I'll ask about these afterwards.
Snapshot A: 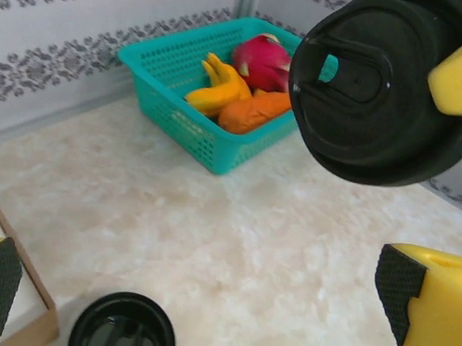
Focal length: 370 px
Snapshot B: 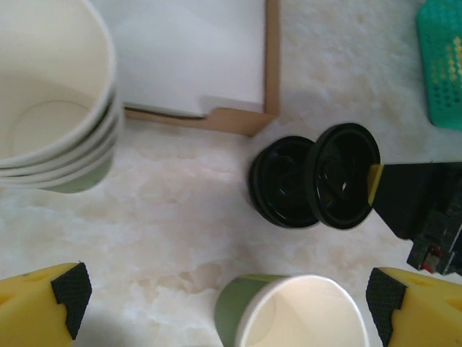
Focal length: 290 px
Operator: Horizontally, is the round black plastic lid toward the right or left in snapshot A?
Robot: Left.
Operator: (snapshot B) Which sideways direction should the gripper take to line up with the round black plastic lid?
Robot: Right.
